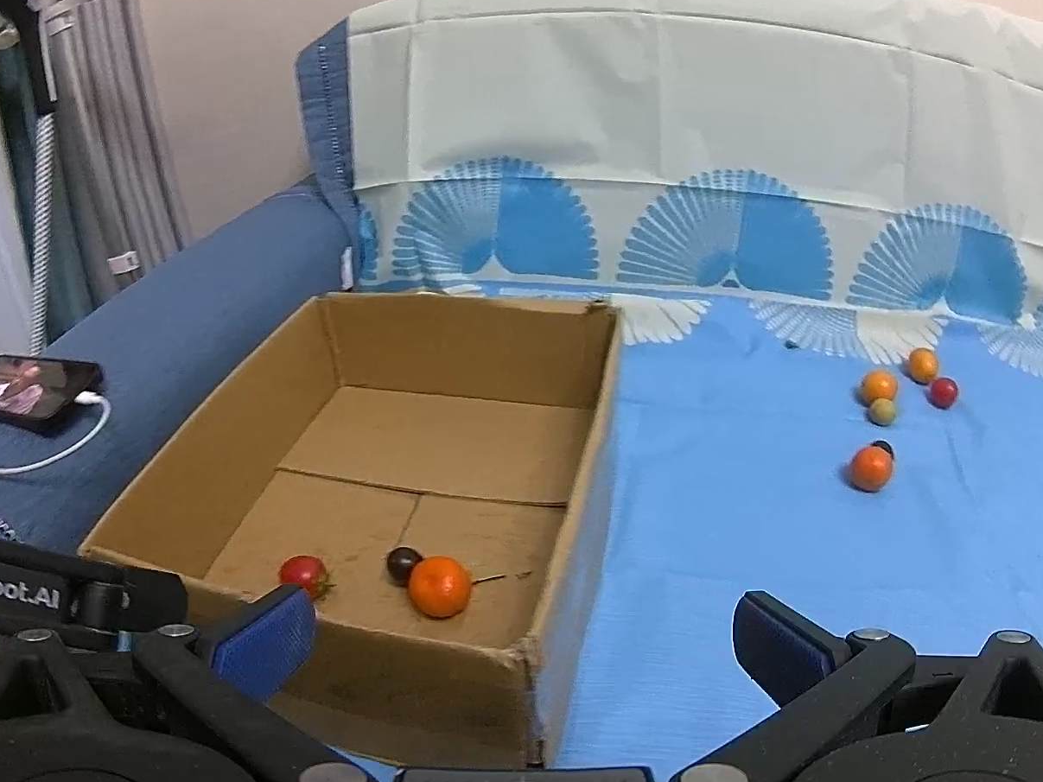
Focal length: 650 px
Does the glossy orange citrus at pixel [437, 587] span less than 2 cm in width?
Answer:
no
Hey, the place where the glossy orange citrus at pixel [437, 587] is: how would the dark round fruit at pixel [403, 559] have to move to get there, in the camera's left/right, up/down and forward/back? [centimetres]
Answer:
2.6 cm to the right / 1.1 cm down / 2.8 cm back
